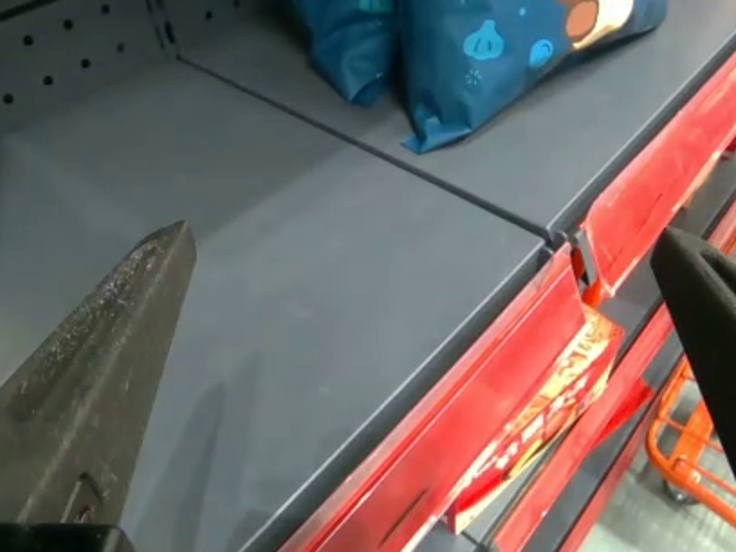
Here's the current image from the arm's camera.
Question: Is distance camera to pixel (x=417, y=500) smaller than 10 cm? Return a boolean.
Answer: false

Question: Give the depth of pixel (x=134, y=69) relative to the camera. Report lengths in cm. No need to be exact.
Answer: 33

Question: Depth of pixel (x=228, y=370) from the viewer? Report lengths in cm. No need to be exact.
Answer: 20

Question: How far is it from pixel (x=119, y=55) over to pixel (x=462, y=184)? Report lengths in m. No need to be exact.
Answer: 0.21

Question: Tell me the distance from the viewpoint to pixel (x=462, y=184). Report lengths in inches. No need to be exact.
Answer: 10

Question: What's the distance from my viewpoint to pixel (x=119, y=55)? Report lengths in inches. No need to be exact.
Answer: 13

